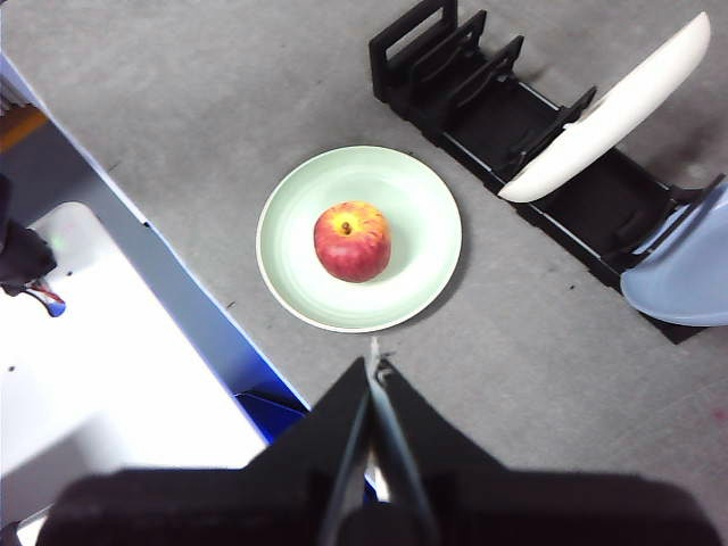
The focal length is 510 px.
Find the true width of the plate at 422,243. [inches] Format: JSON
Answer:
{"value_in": 8}
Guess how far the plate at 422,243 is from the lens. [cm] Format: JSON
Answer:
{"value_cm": 51}
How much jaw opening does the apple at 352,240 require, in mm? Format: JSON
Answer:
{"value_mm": 69}
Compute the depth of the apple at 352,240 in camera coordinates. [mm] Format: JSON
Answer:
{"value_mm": 448}
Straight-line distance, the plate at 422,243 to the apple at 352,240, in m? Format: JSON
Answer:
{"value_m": 0.09}
